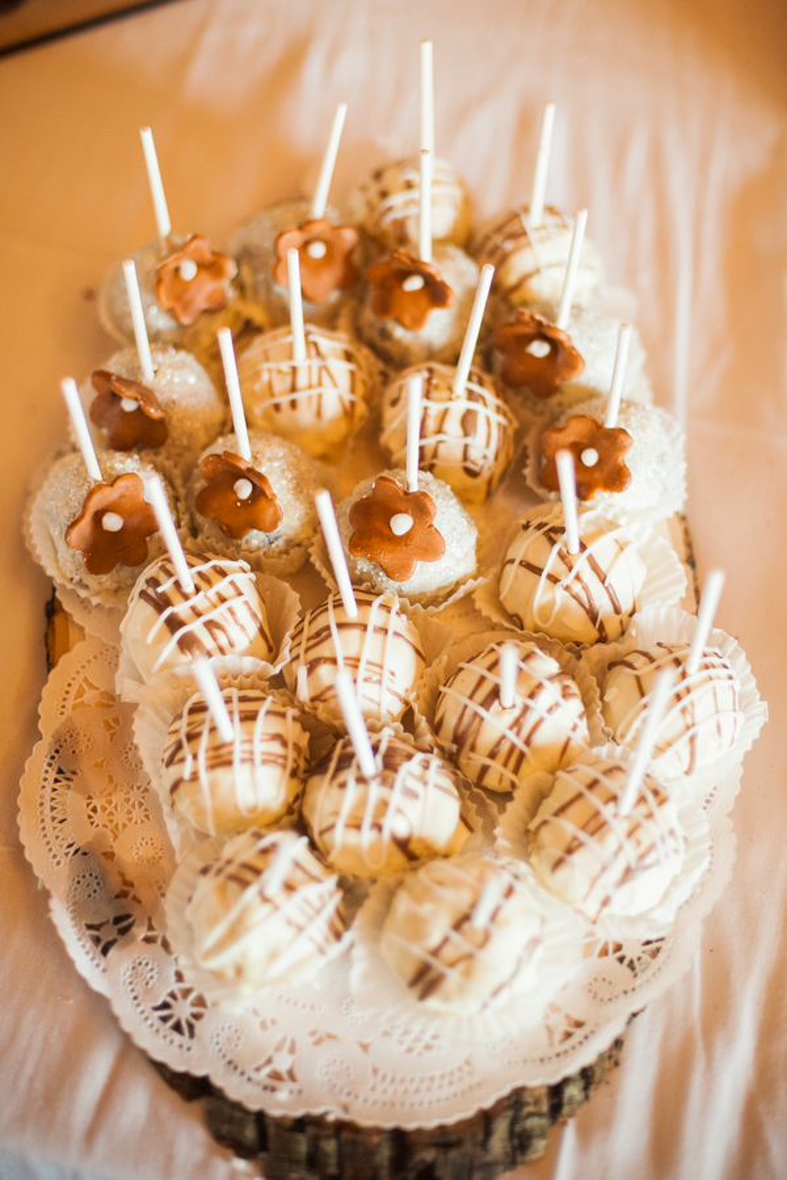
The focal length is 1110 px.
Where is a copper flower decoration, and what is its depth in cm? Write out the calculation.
Location: (395, 529)
Opposite edges: (370, 494), (419, 560)
Span in the image = √((419 − 370)² + (560 − 494)²) = 82 px
True span ≈ 2.5 cm
Depth = focal length × true span / span in the image = 1110 × 2.5 / 82 = 33.8 cm
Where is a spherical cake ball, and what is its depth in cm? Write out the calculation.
Location: (265, 911)
Opposite edges: (230, 982), (303, 837)
Span in the image = √((303 − 230)² + (982 − 837)²) = 162 px
True span ≈ 4.2 cm
Depth = focal length × true span / span in the image = 1110 × 4.2 / 162 = 28.8 cm
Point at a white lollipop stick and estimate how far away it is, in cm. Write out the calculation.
Location: (647, 740)
Opposite edges: (623, 814), (669, 668)
Span in the image = √((669 − 623)² + (814 − 668)²) = 153 px
True span ≈ 3.9 cm
Depth = focal length × true span / span in the image = 1110 × 3.9 / 153 = 28.3 cm
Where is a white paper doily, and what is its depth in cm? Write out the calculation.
Location: (303, 1022)
Opposite edges: (25, 843), (586, 1063)
Span in the image = √((586 − 25)² + (1063 − 843)²) = 603 px
True span ≈ 16.7 cm
Depth = focal length × true span / span in the image = 1110 × 16.7 / 603 = 30.7 cm
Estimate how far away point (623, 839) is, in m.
0.29
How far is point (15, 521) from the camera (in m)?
0.41
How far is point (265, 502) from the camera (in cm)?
34.6
